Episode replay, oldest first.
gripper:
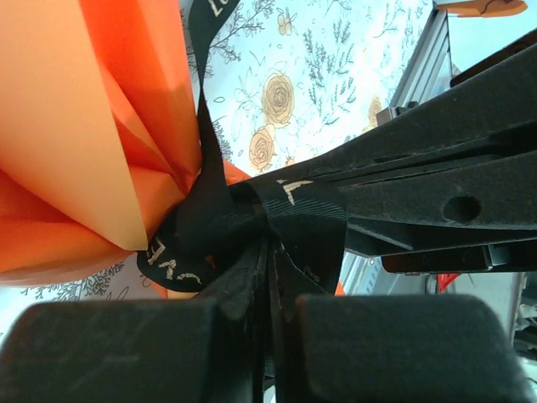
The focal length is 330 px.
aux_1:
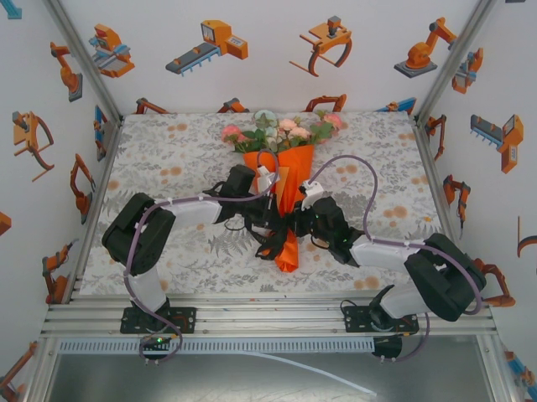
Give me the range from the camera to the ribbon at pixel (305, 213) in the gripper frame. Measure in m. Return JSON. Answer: {"value_m": 0.103}
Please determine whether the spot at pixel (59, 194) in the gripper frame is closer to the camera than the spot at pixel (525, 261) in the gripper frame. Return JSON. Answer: {"value": true}
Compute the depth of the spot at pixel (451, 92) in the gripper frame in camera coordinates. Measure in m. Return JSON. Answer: {"value_m": 0.097}
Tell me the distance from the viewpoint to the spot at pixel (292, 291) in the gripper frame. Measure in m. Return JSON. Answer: {"value_m": 0.084}
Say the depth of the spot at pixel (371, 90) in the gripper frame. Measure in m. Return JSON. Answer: {"value_m": 0.366}
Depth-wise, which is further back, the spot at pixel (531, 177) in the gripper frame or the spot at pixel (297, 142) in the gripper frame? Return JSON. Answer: {"value": "spot at pixel (297, 142) in the gripper frame"}
